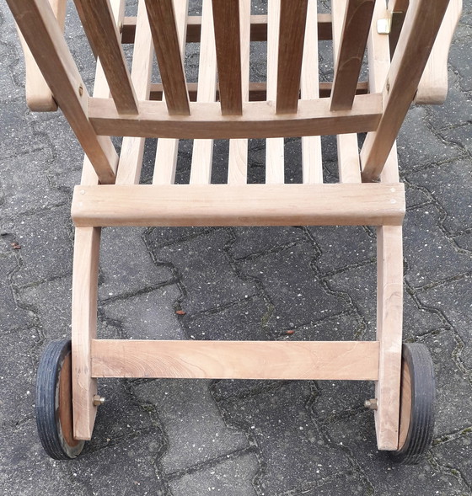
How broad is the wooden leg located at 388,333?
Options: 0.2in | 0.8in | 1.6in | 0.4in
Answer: 1.6in
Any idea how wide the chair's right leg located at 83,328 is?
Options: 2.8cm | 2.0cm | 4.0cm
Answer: 4.0cm
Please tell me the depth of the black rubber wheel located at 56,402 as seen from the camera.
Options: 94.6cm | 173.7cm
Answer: 173.7cm
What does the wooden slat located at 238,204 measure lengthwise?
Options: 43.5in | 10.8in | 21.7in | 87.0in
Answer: 21.7in
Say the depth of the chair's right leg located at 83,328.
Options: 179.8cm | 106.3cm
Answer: 179.8cm
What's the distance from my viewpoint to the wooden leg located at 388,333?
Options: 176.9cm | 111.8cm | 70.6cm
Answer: 176.9cm
